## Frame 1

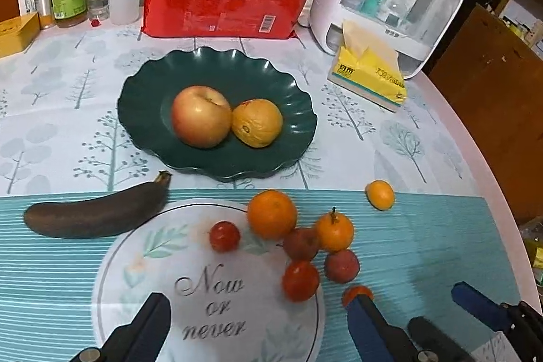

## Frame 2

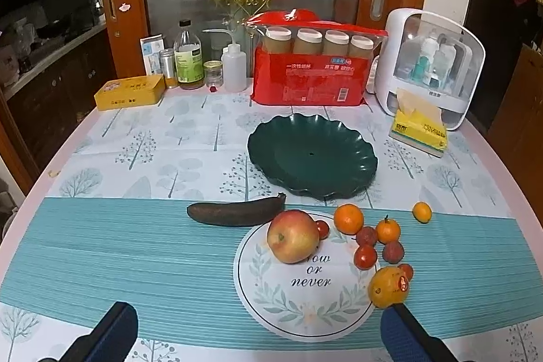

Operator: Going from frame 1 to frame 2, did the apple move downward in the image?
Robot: yes
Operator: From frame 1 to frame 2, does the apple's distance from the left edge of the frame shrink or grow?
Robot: grow
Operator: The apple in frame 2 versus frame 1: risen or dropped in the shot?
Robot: dropped
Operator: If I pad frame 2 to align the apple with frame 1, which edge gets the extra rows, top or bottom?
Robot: bottom
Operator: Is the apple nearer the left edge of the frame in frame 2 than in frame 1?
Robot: no
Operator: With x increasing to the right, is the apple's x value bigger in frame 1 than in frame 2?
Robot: no
